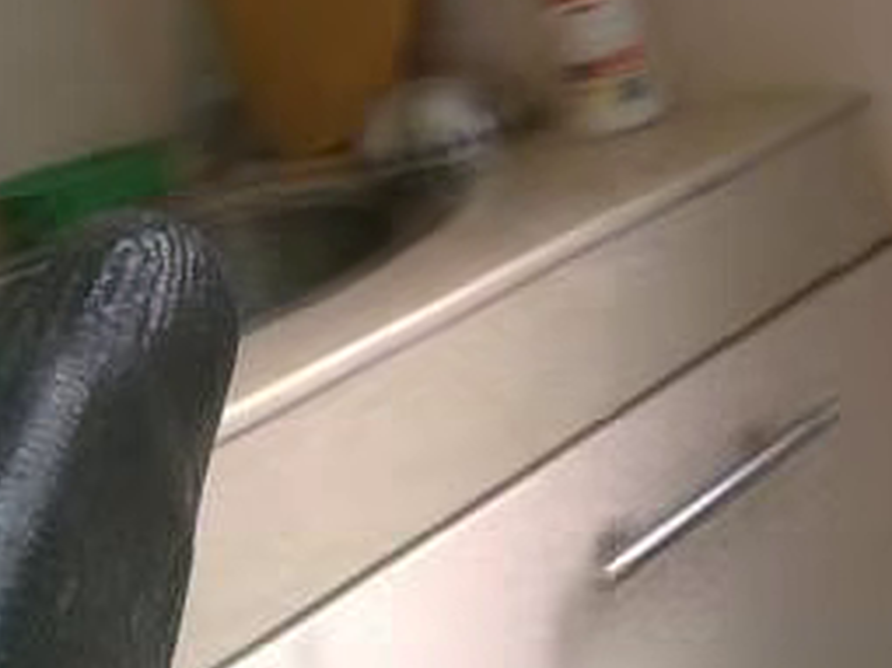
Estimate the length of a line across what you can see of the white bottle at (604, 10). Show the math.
True size ≈ 5.3 cm
Edge pixels: (551, 23), (643, 1)
Size in pixels = sqrt((643 - 551)^2 + (23 - 1)^2) = 95 px
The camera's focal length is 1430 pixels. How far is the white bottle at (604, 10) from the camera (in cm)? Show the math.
Distance = focal length * true size / size in pixels = 1430 * 5.3 / 95 = 79.8 cm
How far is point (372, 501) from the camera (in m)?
0.505
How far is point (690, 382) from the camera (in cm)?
60.9
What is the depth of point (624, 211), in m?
0.596
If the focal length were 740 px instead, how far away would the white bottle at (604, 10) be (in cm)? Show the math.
Distance = focal length * true size / size in pixels = 740 * 5.3 / 95 = 41.3 cm
